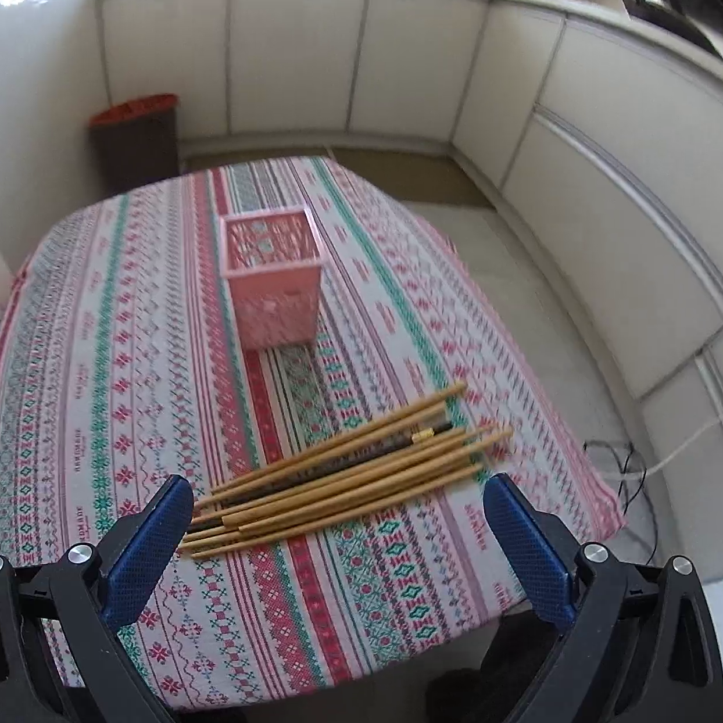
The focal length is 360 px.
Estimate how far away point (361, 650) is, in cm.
19.7
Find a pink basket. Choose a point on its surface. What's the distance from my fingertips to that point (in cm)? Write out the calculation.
Where the fingertips would meet: at (340, 473), depth ≈ 13.1 cm
Pink basket: at (268, 247), depth ≈ 29.1 cm
Ahead = object depth − fingertip depth = 29.1 − 13.1 = 16.0 cm
Right of the fingertips ≈ -6.2 cm
Down from the fingertips ≈ -14.9 cm
Distance = √(ahead² + right² + down²) = √(16.0² + (-6.2)² + (-14.9)²) = 22.7 cm
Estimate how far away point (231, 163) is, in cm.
98.3
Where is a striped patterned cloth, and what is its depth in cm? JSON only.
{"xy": [119, 376], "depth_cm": 28.5}
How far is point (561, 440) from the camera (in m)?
0.298
